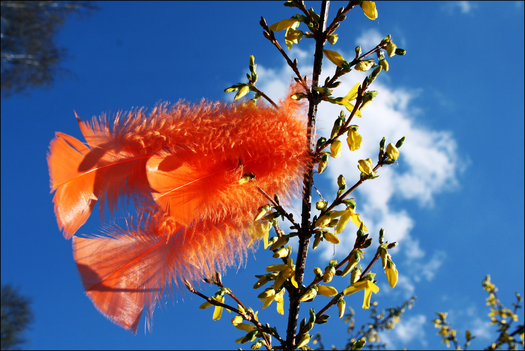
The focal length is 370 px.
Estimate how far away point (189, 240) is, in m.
0.220
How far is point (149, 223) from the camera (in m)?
0.221
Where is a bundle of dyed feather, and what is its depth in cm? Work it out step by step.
Position in the image: (171, 193)
Endpoints: (73, 250), (302, 115)
Apparent size = √((302 - 73)² + (250 - 115)²) = 266 px
True size ≈ 15.2 cm
Distance from the camera = focal length × true size / apparent size = 370 × 15.2 / 266 = 21.1 cm
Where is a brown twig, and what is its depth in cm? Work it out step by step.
Position in the image: (238, 312)
Endpoints: (184, 283), (285, 344)
Apparent size = √((285 - 184)² + (344 - 283)²) = 118 px
True size ≈ 7.4 cm
Distance from the camera = focal length × true size / apparent size = 370 × 7.4 / 118 = 23.2 cm
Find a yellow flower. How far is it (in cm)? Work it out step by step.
Position in the image: (367, 291)
Endpoints: (346, 288), (376, 293)
Apparent size = √((376 - 346)² + (293 - 288)²) = 30 px
True size ≈ 1.7 cm
Distance from the camera = focal length × true size / apparent size = 370 × 1.7 / 30 = 21.0 cm
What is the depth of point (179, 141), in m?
0.209
